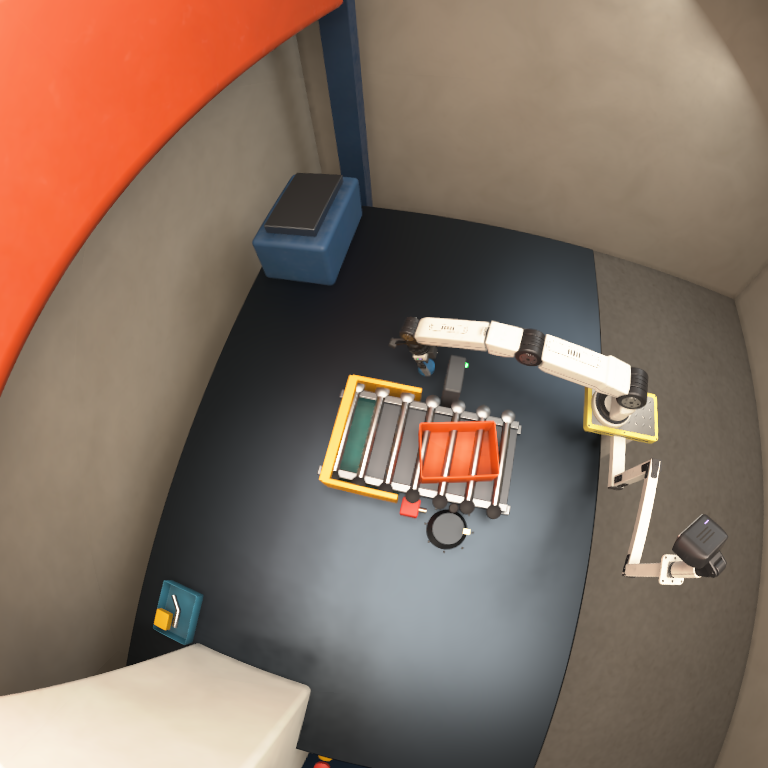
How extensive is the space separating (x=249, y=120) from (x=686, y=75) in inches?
91.89

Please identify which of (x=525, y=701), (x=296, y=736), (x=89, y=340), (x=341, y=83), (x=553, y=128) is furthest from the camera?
(x=553, y=128)

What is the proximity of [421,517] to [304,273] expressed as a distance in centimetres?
96.1

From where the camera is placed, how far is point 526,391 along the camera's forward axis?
1271mm

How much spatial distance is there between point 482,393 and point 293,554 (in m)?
0.79

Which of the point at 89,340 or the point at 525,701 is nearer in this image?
the point at 525,701

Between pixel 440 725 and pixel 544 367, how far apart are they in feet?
3.55

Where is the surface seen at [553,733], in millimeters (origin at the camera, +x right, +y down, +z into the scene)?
(898, 1852, 1368)

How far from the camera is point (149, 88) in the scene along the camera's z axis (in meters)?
0.50

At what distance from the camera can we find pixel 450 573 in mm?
1049

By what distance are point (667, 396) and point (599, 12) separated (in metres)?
2.30

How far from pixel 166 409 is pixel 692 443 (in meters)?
2.97

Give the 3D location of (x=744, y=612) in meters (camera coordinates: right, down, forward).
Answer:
(2.331, 1.477, 1.470)

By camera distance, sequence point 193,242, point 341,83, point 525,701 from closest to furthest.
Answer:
point 525,701
point 193,242
point 341,83

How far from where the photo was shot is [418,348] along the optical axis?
1.16m

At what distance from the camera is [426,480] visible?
1074 mm

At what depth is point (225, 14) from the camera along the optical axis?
1.890ft

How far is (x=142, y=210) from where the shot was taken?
1.13 meters

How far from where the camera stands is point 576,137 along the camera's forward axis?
185.2cm

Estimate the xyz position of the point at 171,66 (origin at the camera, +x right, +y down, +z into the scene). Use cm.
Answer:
(-42.2, -63.1, 52.2)

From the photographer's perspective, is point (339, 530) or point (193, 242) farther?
point (193, 242)

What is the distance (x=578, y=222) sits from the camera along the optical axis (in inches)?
96.02

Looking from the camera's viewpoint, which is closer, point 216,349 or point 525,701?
point 525,701
